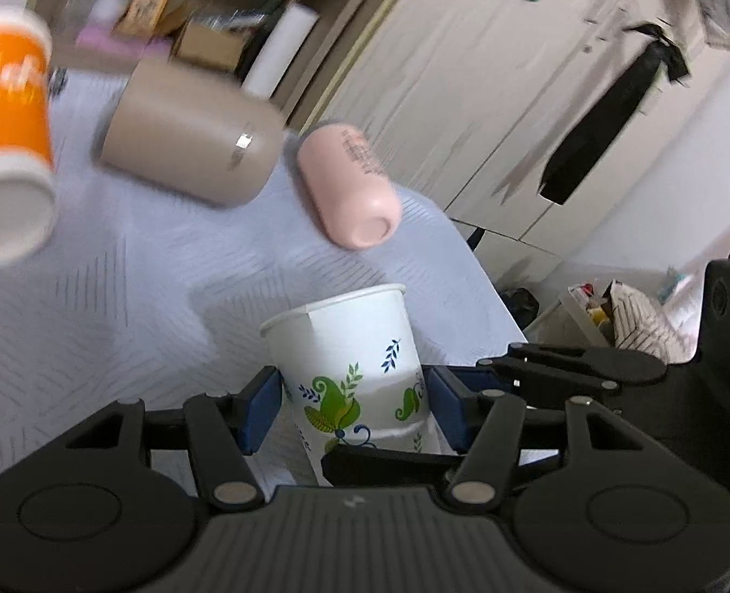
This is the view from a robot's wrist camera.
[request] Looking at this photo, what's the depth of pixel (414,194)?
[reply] Looks like 0.485 m.
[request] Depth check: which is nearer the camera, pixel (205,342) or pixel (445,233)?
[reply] Pixel (205,342) is closer to the camera.
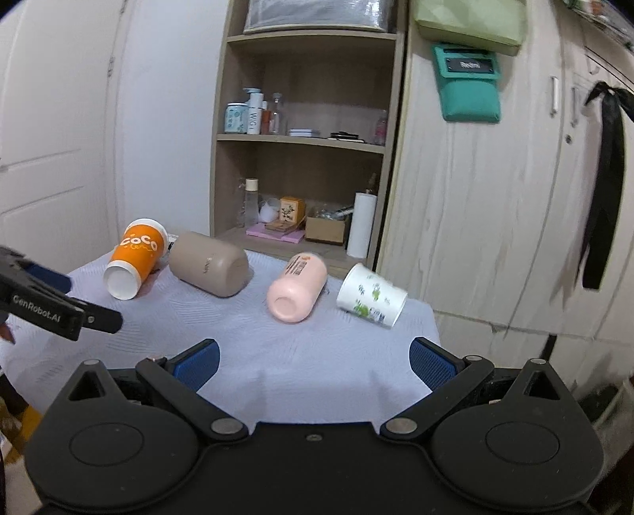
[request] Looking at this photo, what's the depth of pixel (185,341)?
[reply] Looks like 0.315 m.
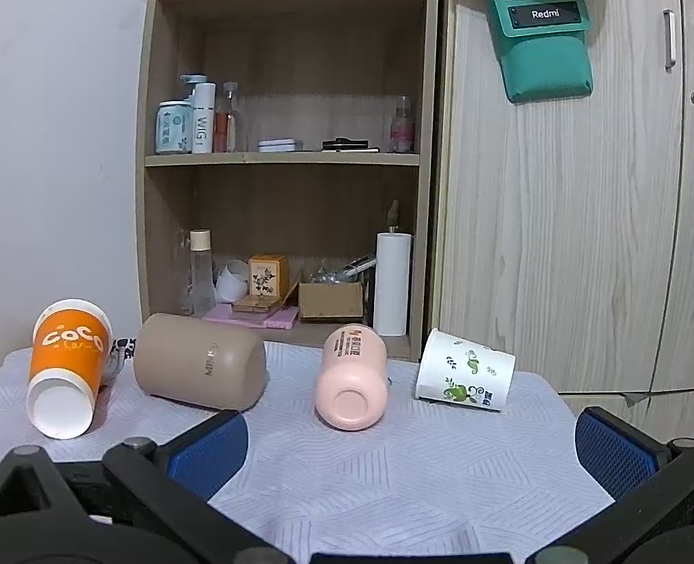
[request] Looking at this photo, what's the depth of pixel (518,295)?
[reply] Looks like 0.738 m.
